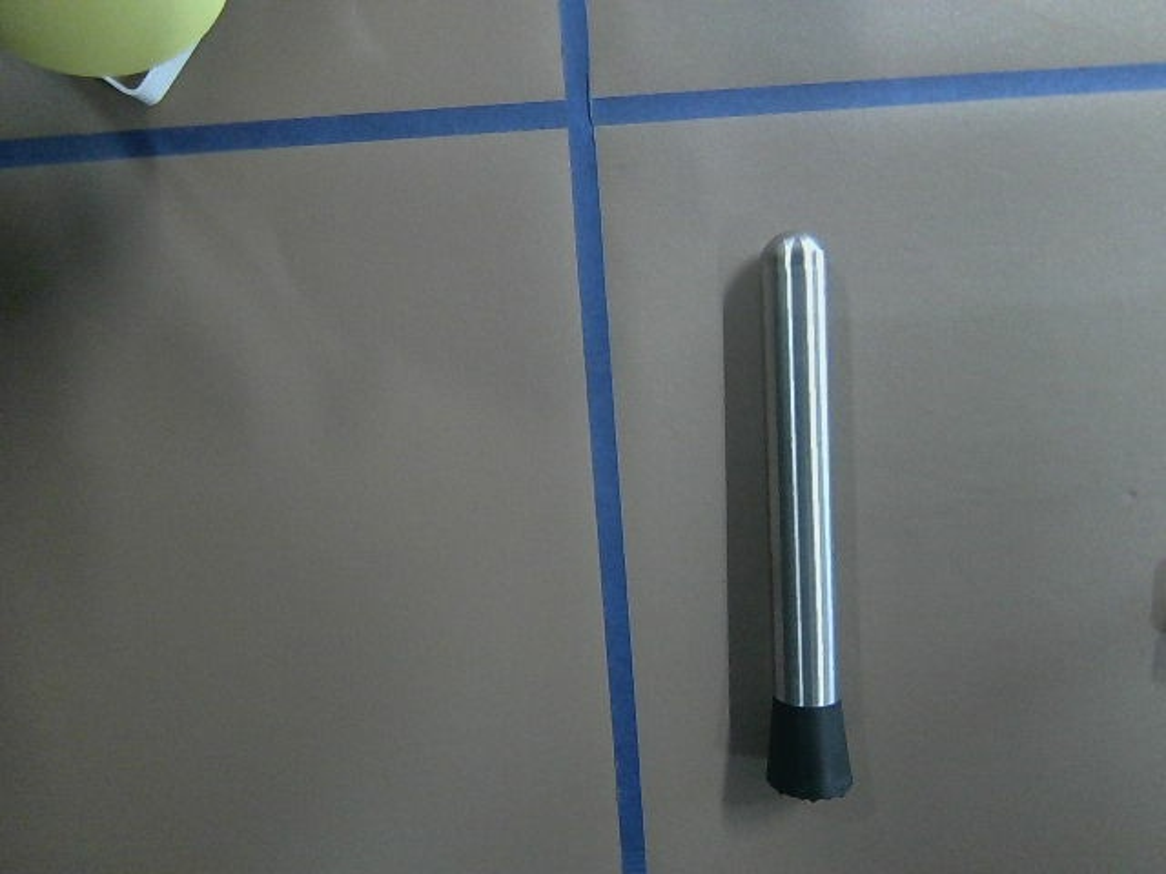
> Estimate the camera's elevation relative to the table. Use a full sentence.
The lens's height over the table is 32.2 centimetres.
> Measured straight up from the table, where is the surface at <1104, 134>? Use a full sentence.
Measured up from the table, the surface at <1104, 134> is at 0.0 centimetres.
